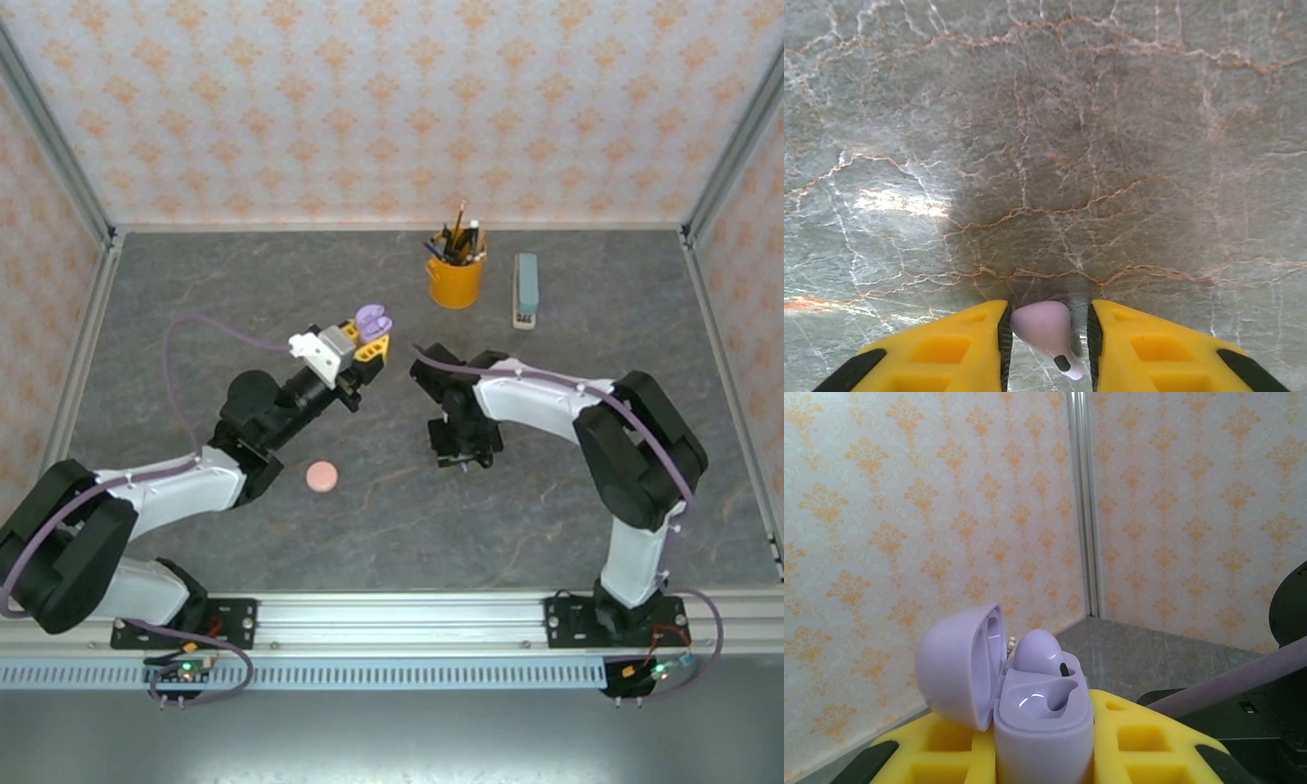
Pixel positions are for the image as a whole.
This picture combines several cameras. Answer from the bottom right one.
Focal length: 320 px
closer to viewer the spot at column 1133, row 432 vs the lilac charging case near column 1045, row 751: The lilac charging case near column 1045, row 751
the spot at column 874, row 470 depth value: 18.9 inches
depth reading for the spot at column 882, row 665: 20.5 inches
